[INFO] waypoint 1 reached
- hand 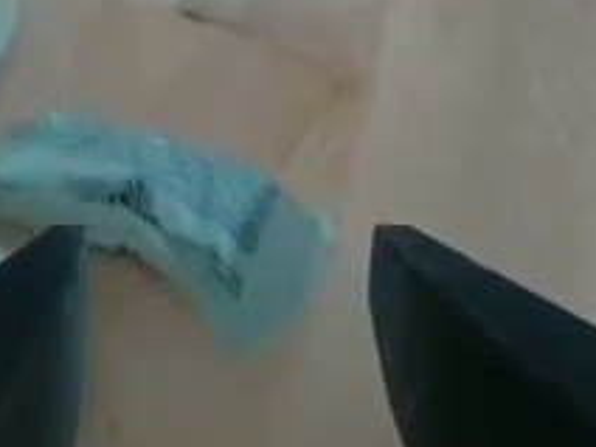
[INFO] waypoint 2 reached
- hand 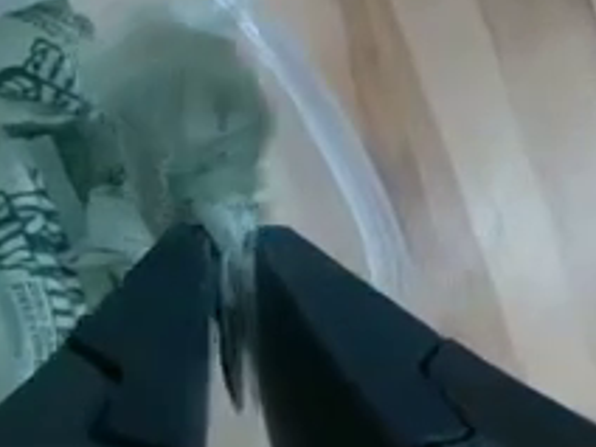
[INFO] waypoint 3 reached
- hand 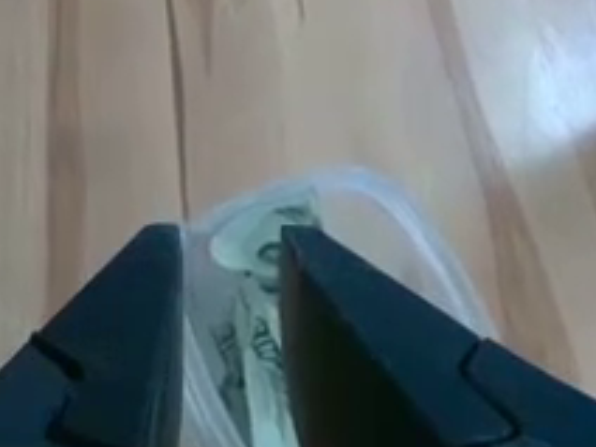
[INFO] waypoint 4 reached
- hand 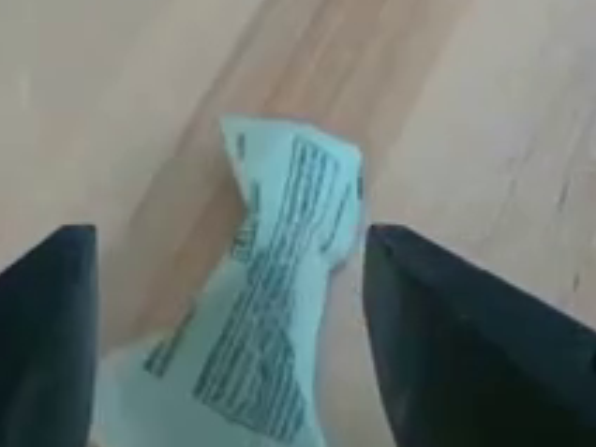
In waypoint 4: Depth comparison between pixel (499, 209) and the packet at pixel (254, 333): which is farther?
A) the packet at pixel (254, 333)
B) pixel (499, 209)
B
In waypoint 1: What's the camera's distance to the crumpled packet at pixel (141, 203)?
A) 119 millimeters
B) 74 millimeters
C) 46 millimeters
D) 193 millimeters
A
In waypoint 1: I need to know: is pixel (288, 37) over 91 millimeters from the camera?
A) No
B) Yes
B
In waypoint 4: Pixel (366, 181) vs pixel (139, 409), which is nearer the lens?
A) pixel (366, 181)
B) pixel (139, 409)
B
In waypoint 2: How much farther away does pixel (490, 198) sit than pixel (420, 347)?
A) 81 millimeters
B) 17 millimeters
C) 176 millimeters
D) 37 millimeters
C
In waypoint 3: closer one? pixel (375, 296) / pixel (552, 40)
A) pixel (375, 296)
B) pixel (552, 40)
A
